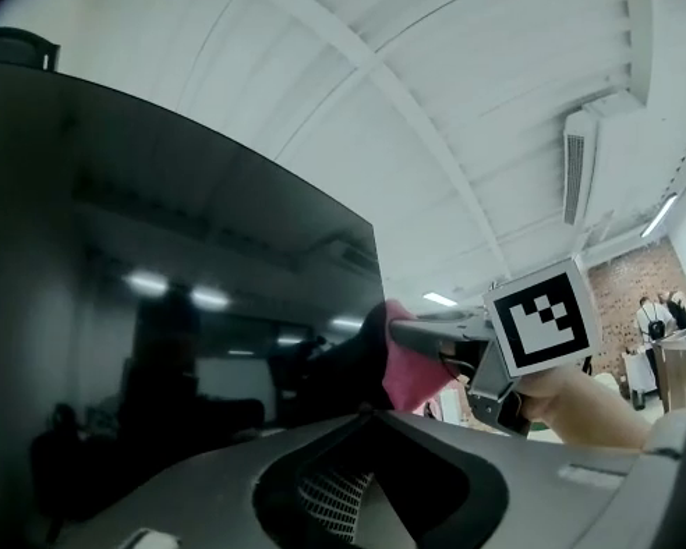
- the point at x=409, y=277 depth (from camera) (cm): 333.3
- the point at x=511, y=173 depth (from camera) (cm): 146.1
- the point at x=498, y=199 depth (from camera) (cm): 176.0
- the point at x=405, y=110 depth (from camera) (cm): 110.4
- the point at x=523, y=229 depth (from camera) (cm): 213.9
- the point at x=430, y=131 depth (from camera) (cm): 122.0
